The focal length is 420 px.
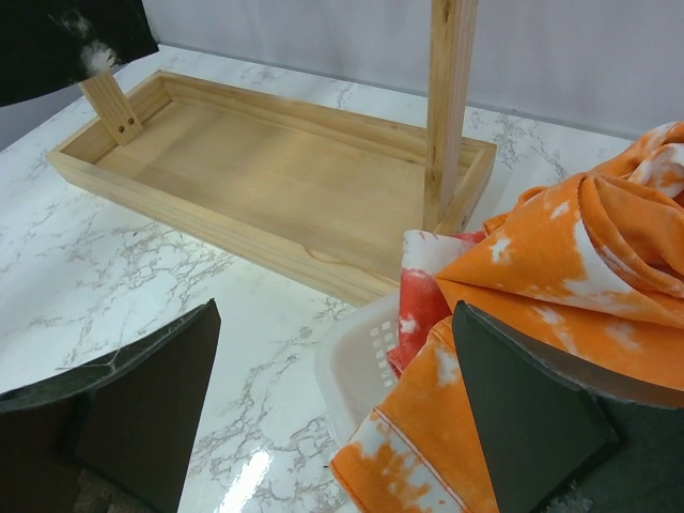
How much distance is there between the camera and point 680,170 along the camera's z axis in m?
0.240

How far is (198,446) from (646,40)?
2.128 ft

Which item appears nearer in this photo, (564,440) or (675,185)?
(564,440)

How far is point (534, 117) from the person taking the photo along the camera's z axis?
0.596 m

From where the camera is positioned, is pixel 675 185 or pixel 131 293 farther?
pixel 131 293

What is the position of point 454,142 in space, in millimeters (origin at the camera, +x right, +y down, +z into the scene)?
(98, -99, 358)

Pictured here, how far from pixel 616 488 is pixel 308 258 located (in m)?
0.362

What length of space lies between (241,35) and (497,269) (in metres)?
0.771

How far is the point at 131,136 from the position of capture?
2.183 ft

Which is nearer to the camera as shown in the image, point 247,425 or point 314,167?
point 247,425

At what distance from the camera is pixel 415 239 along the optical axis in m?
0.299

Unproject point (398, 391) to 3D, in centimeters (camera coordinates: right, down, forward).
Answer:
(3.2, 7.4, 22.9)

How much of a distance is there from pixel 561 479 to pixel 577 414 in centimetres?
1.6

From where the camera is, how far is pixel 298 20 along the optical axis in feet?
2.307

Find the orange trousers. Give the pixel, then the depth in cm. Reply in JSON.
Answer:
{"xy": [556, 278], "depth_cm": 20.0}

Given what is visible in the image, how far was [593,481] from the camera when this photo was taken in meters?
0.069

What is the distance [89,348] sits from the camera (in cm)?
44.7

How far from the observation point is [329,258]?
1.351 feet
